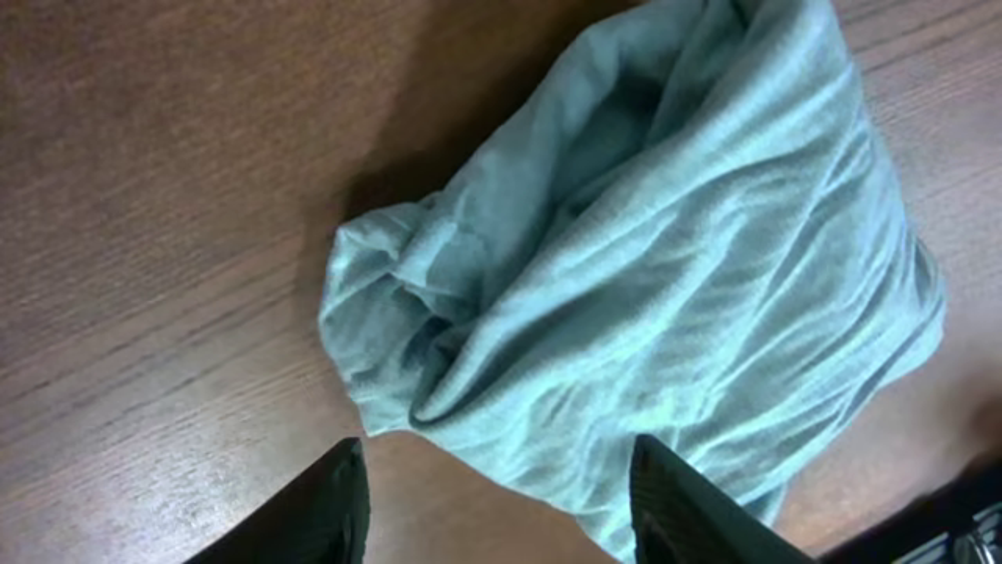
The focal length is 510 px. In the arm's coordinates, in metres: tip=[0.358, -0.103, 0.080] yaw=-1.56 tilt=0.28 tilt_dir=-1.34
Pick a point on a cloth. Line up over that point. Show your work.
Cloth: at (659, 276)
Spot straight below the gripper: (438, 306)
Offset right in the image: about 0.062 m
Offset up in the image: about 0.012 m
Image right, in the arm's axes = (cos(yaw), sin(yaw)) = (cos(-1.56), sin(-1.56)) = (0.011, -1.000)
Image up, in the arm's axes = (-sin(yaw), cos(yaw)) = (1.000, 0.011)
Move = offset right * image right + offset up * image up = 0.062 * (0.011, -1.000) + 0.012 * (1.000, 0.011) = (0.013, -0.062) m
Goal = tip + move = (0.358, -0.103) + (0.013, -0.062) = (0.371, -0.165) m
Distance to move = sqrt(0.013^2 + (-0.062)^2) = 0.063 m
Already lined up (within 0.02 m)? 0.063 >= 0.02, so no
